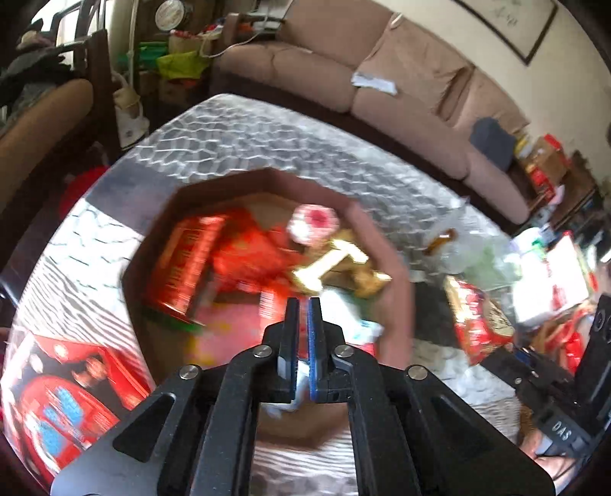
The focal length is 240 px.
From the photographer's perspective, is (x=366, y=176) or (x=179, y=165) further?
(x=366, y=176)

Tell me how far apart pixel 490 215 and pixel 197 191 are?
1432 millimetres

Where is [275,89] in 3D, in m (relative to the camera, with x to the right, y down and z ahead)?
(-0.117, -0.651, 0.812)

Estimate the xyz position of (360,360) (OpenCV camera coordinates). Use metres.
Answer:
(0.019, 0.038, 0.070)

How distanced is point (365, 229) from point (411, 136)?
843 millimetres

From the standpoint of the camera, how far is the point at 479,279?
13.36 inches

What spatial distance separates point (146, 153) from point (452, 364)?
0.56m

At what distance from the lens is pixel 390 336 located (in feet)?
0.72

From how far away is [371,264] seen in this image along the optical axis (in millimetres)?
267

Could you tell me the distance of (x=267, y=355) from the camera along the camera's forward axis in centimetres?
7.4

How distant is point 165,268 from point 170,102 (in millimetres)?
1313

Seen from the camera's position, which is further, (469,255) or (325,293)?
(469,255)

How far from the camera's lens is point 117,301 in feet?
0.59

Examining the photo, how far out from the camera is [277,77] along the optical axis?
0.77 m

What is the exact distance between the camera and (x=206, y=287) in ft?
0.60

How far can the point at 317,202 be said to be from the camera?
0.28 m

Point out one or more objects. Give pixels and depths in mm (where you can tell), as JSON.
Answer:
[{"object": "red printed box", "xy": [65, 405]}, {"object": "brown octagonal box", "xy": [396, 305], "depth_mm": 233}, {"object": "pink round sweet", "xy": [313, 223], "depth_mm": 245}, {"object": "red snack bag", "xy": [477, 324]}, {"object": "beige sofa", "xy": [344, 73], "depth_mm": 880}]

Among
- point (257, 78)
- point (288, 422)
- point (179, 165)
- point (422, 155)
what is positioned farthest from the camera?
point (422, 155)
